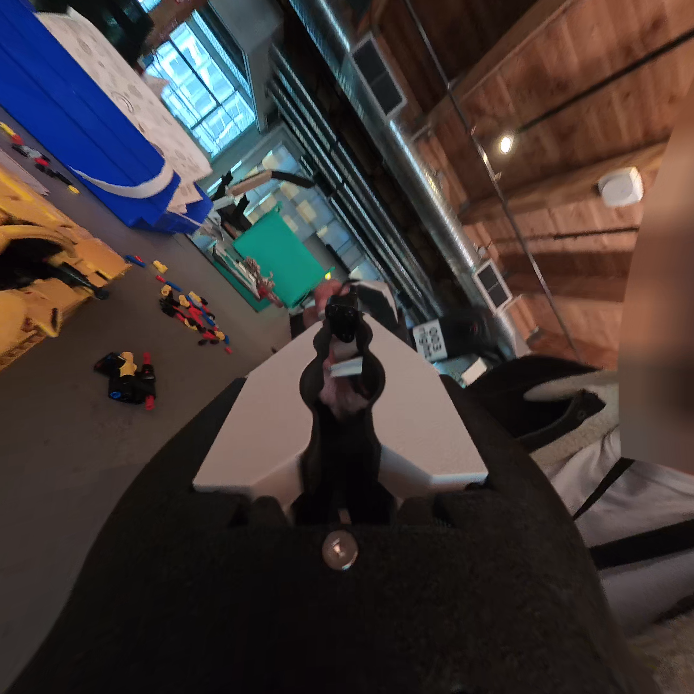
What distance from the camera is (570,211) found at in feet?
10.018

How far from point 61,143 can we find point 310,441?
525mm

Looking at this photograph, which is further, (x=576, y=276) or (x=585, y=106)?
(x=576, y=276)

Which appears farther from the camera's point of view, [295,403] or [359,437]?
[359,437]

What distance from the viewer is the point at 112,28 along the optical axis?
3.325 ft

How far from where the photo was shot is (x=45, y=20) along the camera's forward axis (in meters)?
0.372

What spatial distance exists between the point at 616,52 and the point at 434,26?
5.607ft

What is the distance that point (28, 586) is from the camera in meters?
0.097

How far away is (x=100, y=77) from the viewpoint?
42.1cm

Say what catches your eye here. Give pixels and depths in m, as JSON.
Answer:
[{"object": "blue bin", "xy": [75, 124], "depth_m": 0.355}]

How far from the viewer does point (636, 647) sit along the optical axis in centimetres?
17.2

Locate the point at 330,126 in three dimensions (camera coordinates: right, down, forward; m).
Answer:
(-0.282, -3.703, 4.893)

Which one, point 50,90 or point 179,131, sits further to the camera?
point 179,131

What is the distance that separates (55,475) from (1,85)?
0.494 m

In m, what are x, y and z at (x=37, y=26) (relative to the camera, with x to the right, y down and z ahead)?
(-0.341, -0.353, 0.321)

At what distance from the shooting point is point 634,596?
222 mm

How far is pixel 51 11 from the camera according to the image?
818 millimetres

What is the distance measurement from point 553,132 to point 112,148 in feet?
11.764
